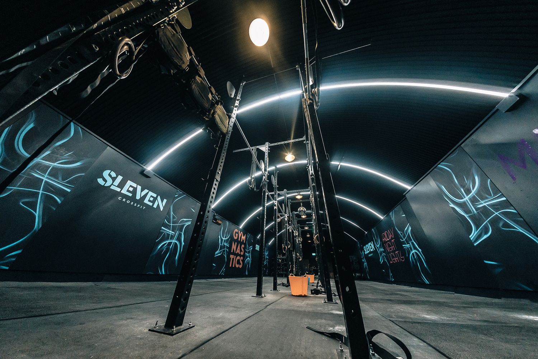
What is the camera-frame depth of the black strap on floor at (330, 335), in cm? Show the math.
Edges: (307, 326), (348, 344)
True size across the line of sight ≈ 37.1 cm
Apparent size = √((348 - 307)² + (344 - 326)²) = 45 px
Focal length ≈ 170 px
Depth = focal length × true size / apparent size = 170 × 37.1 / 45 = 140.2 cm
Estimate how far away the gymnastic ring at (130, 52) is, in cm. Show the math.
Edges: (127, 37), (119, 78)
True size across the line of sight ≈ 33.3 cm
Apparent size = √((127 - 119)² + (78 - 37)²) = 42 px
Depth = focal length × true size / apparent size = 170 × 33.3 / 42 = 134.8 cm
